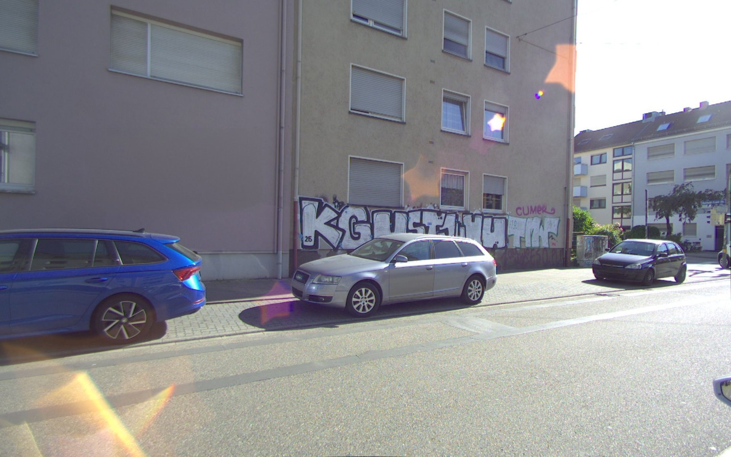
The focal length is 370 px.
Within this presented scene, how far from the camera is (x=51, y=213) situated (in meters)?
8.03

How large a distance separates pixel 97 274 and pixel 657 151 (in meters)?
53.1

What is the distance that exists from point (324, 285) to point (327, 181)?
5.23 metres

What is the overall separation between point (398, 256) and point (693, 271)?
15.6 meters

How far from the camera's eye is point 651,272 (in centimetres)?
1235

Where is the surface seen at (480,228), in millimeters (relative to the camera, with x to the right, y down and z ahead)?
(4324, -90, 14492)

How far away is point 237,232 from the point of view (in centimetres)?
995

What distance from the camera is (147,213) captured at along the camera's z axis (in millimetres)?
8930

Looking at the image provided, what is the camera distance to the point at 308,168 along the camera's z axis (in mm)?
10959

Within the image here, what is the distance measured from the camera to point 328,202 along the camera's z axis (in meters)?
11.3

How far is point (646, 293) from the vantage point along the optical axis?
9978 mm

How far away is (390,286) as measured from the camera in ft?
23.1

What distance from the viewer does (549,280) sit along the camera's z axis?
11.8 metres

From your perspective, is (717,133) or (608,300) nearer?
(608,300)

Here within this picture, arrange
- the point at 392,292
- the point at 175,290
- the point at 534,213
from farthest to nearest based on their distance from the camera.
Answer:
the point at 534,213 > the point at 392,292 > the point at 175,290

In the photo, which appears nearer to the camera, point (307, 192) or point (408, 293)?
point (408, 293)

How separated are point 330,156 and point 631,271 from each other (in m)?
10.2

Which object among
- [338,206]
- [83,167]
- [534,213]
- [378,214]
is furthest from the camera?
[534,213]

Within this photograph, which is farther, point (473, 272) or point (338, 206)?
point (338, 206)

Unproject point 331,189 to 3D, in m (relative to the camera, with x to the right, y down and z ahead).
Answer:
(-1.12, -1.22, 11.34)

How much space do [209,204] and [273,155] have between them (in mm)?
2106

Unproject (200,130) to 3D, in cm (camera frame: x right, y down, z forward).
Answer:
(-425, -243, 947)

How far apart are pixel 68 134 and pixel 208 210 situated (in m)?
3.21
